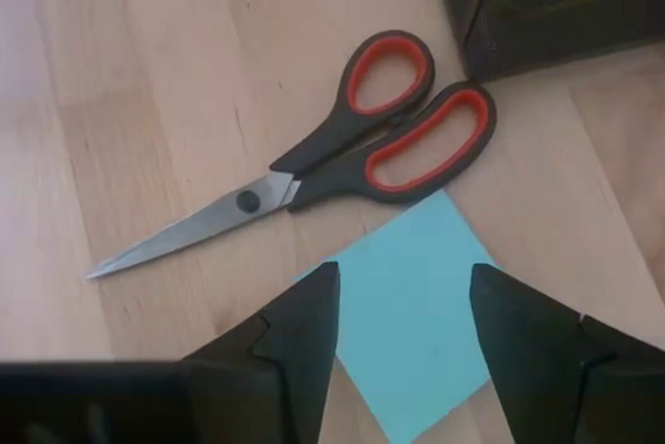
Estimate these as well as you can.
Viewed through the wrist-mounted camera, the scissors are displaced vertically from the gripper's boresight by 13 mm up.
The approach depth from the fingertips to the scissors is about 79 mm.
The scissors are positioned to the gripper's left.
